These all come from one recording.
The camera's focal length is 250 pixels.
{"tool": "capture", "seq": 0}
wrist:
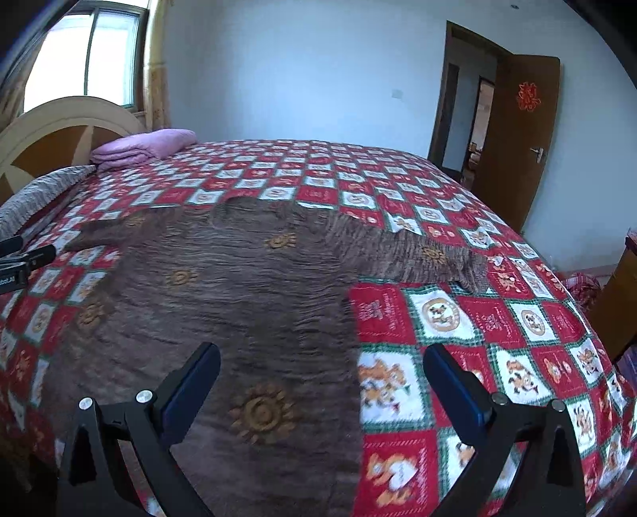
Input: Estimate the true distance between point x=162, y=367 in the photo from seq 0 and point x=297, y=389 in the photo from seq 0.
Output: About 14.2 cm
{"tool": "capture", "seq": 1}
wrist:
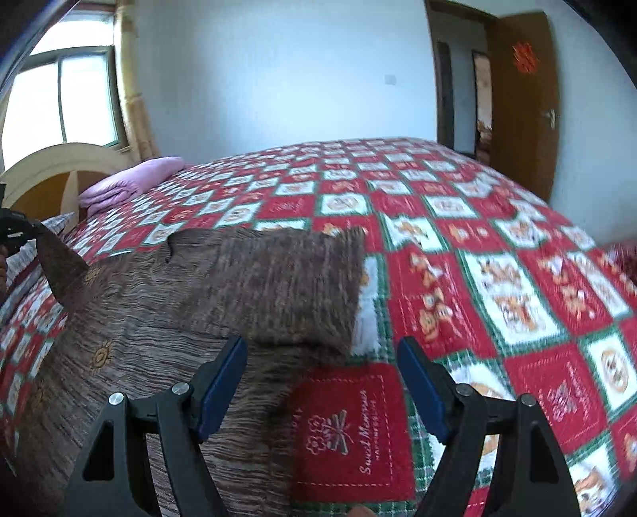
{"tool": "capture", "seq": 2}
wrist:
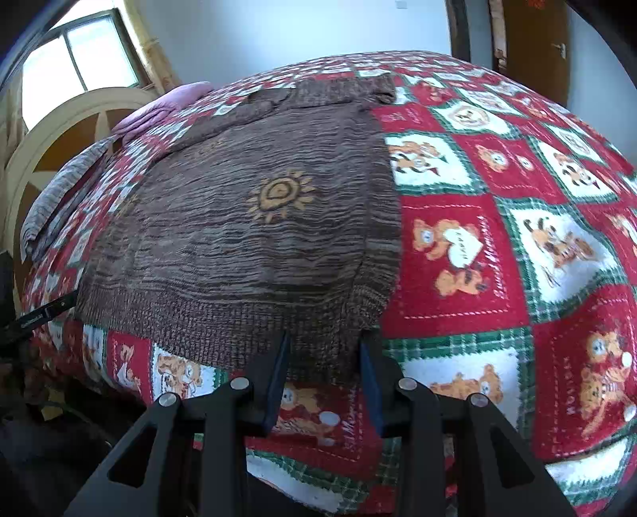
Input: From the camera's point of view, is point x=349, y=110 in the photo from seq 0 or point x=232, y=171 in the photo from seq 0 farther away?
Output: Point x=349, y=110 in the photo from seq 0
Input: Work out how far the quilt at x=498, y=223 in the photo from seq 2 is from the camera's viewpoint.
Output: About 13.4 cm
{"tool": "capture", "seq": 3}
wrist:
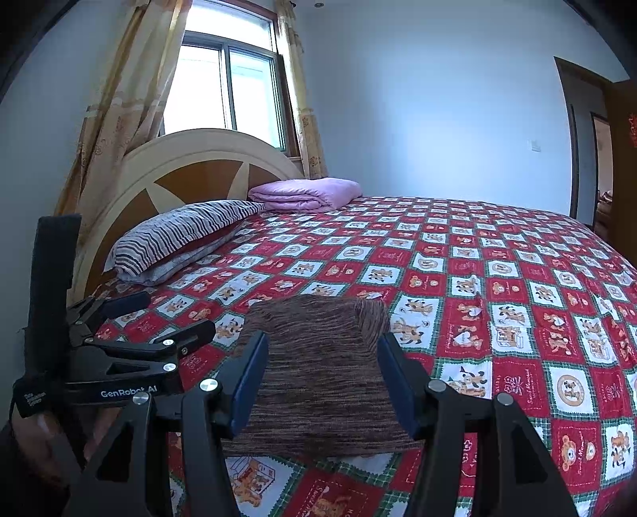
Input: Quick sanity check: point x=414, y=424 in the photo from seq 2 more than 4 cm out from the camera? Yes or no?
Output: Yes
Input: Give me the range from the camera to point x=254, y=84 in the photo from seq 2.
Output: About 67.2 cm
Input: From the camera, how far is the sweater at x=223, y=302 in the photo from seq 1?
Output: About 22.3 cm
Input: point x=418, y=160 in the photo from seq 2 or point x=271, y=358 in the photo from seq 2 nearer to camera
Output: Point x=271, y=358 in the photo from seq 2
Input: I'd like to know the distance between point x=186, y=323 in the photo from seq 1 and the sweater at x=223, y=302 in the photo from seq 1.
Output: About 4.4 cm
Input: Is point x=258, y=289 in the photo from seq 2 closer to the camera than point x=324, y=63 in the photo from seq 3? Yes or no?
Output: Yes
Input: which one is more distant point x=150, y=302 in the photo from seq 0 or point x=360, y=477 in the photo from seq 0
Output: Point x=150, y=302 in the photo from seq 0
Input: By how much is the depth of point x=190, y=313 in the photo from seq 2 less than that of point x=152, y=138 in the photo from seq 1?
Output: 118.0 cm
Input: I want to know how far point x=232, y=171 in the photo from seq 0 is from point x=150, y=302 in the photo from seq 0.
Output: About 59.6 cm
